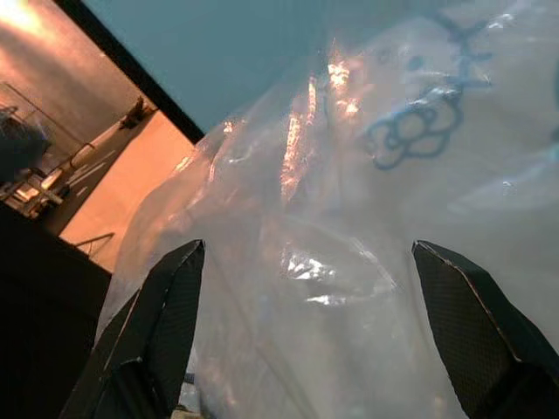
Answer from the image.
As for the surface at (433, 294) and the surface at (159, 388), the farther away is the surface at (433, 294).
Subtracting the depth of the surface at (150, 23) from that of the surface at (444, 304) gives -10.3 inches.
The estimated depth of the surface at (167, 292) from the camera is 3.1 inches.
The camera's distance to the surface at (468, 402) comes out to 3.1 inches.
